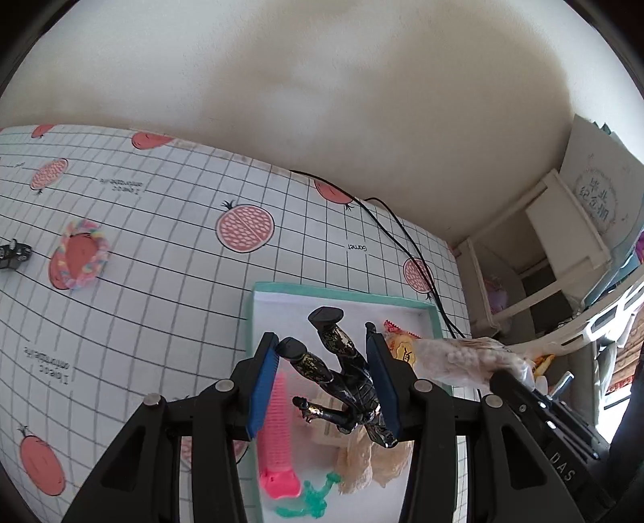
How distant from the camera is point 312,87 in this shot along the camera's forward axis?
0.926 feet

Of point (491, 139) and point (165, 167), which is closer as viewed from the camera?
point (165, 167)

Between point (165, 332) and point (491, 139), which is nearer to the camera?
point (165, 332)

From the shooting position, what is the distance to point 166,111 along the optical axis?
0.938 feet

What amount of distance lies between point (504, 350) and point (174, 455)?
0.661ft

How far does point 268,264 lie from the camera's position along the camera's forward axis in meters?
0.25

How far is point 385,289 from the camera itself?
1.026ft

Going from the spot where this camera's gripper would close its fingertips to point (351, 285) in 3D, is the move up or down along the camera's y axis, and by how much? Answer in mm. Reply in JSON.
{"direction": "up", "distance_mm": 24}

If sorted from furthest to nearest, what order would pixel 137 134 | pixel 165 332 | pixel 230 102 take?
1. pixel 230 102
2. pixel 137 134
3. pixel 165 332

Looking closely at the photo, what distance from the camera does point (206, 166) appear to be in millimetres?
275

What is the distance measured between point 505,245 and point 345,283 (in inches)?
19.08

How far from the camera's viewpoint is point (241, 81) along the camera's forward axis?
267 millimetres

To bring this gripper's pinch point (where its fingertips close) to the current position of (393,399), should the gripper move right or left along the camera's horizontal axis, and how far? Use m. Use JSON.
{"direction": "right", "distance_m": 0.024}

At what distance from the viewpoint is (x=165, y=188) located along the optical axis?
23.4 centimetres

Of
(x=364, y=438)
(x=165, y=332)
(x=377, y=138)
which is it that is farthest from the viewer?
(x=377, y=138)

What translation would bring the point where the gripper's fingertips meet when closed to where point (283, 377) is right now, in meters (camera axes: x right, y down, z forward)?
(-0.029, 0.045, 0.052)

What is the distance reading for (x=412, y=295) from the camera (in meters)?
0.33

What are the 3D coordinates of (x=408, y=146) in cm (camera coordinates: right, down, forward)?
(14.8, -21.8, 35.7)

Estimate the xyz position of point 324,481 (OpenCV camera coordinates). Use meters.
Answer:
(0.003, 0.189, 0.169)

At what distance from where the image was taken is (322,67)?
255mm

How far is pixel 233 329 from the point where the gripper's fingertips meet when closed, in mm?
110

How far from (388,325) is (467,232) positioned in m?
0.40

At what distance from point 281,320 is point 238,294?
0.05 metres

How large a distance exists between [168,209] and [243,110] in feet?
0.69

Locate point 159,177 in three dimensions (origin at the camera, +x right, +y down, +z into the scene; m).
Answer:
(-0.196, -0.120, 0.237)

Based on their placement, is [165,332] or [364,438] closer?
[364,438]

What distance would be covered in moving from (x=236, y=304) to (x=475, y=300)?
46.1 centimetres
